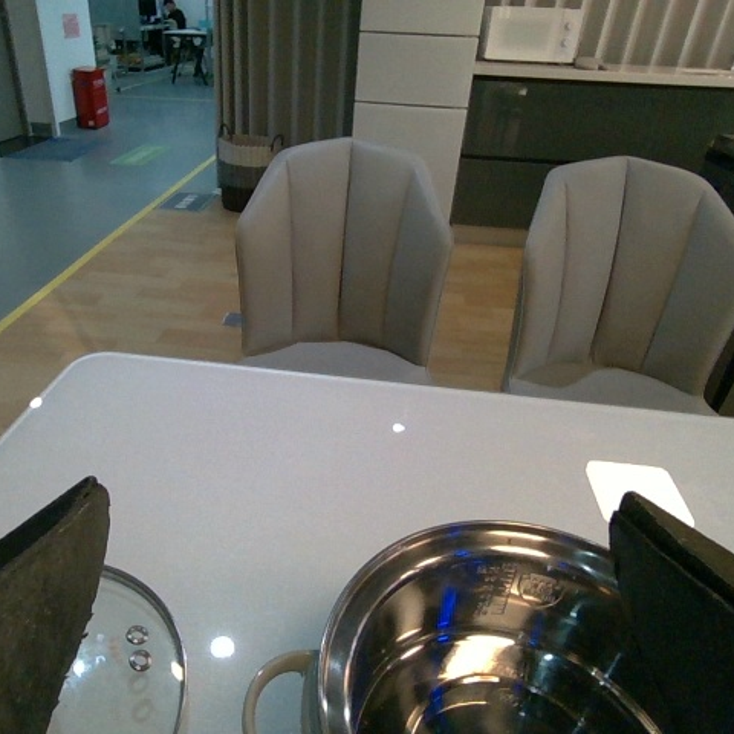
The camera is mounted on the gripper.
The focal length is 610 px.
Q1. sideways + vertical offset from gripper axis to the pot at <483, 627>
A1. Right: 11 cm; down: 27 cm.

Q2. At what distance from the camera does the pot at <483, 627> appear?
A2. 40 cm.

